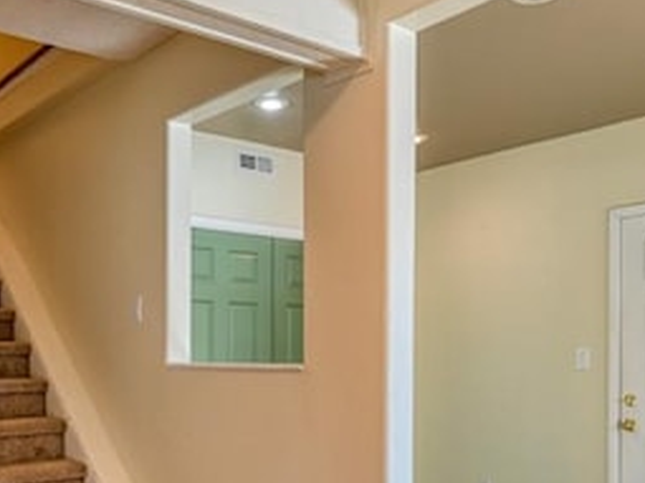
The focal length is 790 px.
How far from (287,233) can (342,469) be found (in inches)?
116

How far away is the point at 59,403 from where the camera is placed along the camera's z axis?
4106 mm

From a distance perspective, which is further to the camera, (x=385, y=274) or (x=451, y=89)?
(x=451, y=89)

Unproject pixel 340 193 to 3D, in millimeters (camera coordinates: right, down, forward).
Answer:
(59, -160, 2859)

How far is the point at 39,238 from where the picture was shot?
473cm

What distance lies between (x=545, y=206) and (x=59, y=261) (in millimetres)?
2859

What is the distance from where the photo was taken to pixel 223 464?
327cm

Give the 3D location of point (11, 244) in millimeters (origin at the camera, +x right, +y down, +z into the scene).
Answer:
(-1979, 28, 5005)

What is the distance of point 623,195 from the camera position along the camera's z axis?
175 inches

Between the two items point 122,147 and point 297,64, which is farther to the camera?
point 122,147

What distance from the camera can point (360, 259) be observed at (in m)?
2.74

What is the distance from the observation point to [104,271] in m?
4.06

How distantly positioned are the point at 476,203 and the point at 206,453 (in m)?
2.60

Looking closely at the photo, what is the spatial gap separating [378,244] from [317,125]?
1.83 ft

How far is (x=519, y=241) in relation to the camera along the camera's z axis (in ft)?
16.1

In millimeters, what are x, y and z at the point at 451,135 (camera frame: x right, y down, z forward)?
(733, -587, 4680)

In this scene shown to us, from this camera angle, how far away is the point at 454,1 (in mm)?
2575

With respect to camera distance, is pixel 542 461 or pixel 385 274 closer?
pixel 385 274

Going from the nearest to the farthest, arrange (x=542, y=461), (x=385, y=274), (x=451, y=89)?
1. (x=385, y=274)
2. (x=451, y=89)
3. (x=542, y=461)

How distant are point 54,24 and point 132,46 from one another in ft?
1.41

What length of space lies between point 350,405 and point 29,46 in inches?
129

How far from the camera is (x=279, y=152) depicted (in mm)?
5498

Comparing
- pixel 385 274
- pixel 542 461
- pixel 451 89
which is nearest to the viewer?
pixel 385 274
